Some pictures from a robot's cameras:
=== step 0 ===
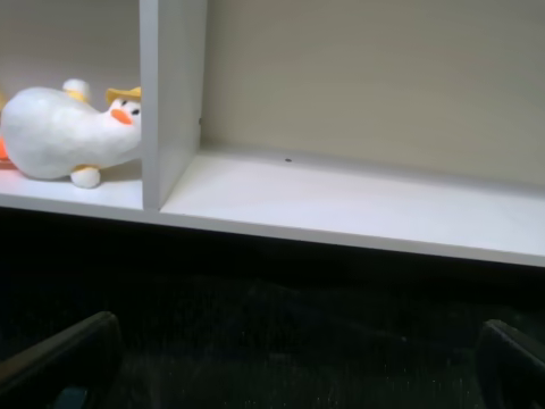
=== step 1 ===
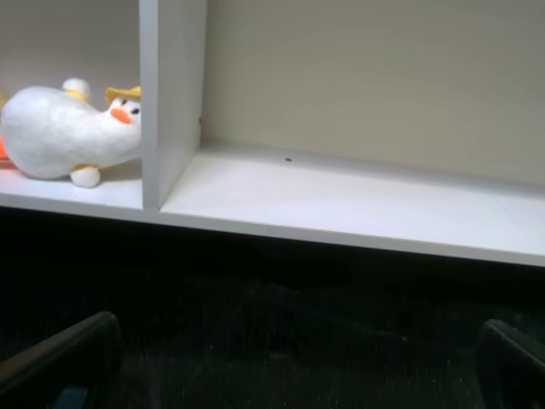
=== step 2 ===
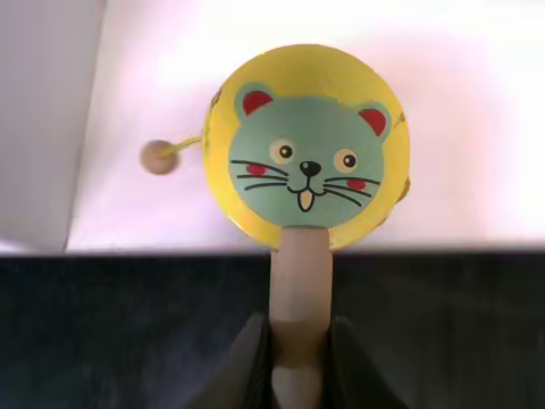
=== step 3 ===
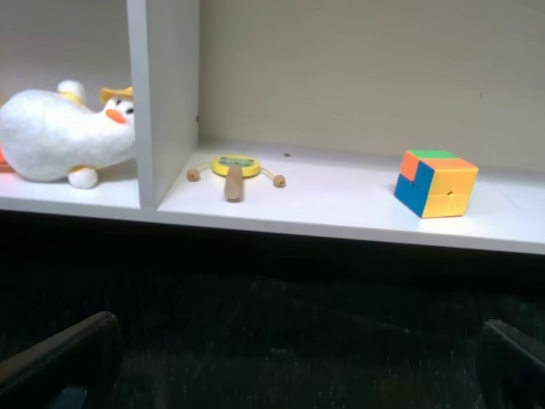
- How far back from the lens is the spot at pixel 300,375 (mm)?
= 292
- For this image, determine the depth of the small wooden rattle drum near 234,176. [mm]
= 389
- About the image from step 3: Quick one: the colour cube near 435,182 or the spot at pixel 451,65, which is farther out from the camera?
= spot at pixel 451,65
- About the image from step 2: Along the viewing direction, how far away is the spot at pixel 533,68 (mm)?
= 221
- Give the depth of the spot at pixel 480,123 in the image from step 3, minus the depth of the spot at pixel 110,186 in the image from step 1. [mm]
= 155
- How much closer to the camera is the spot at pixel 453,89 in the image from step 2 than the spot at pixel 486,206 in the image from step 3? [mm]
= 186
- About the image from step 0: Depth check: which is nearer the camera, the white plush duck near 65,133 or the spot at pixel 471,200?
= white plush duck near 65,133
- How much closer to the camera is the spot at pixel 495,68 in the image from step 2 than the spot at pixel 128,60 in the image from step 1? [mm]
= 248
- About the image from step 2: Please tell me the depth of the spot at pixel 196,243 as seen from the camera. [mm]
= 192
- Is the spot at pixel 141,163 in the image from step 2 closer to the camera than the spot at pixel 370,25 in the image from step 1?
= yes
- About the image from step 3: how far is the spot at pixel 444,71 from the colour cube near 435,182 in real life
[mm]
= 225
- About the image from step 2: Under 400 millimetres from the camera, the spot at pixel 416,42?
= yes
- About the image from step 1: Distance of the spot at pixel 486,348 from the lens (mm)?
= 89
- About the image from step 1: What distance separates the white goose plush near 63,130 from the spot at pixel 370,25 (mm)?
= 367
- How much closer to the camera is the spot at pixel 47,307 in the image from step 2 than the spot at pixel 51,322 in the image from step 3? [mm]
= 117
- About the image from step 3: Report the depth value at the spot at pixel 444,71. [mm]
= 482
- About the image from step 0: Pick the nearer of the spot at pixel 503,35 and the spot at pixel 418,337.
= spot at pixel 418,337
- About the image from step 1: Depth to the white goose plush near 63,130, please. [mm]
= 329
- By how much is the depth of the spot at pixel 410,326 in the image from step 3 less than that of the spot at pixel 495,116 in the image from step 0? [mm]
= 163
